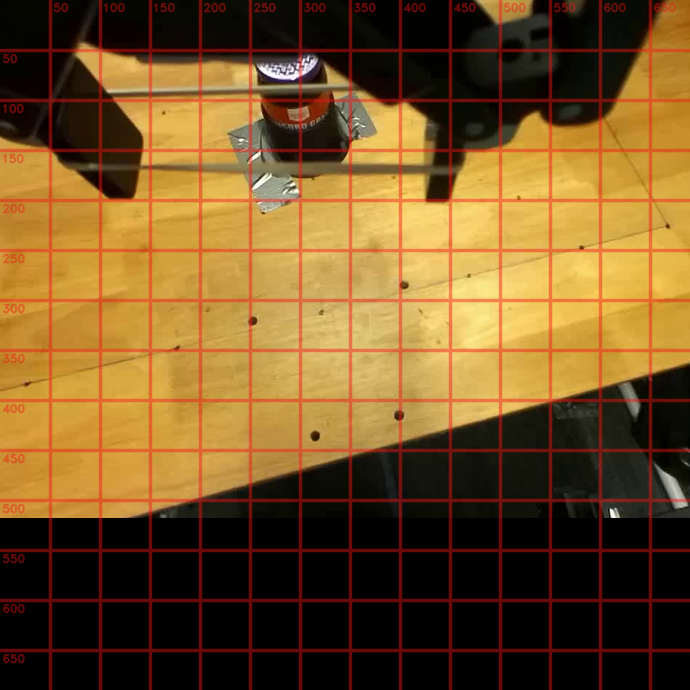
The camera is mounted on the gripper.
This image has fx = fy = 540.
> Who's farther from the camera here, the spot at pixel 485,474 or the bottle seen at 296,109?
The spot at pixel 485,474.
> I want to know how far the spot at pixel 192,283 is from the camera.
0.576 meters.
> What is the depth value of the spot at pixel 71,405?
0.523 meters.
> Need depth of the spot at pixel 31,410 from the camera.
0.523 meters.
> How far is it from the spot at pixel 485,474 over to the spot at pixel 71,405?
0.996 meters.
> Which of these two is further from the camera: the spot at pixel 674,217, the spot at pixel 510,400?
The spot at pixel 674,217.
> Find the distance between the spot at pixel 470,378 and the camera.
0.512 meters.
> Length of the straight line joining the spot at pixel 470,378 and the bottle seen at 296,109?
0.315 meters.
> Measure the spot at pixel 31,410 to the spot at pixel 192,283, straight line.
0.183 meters.
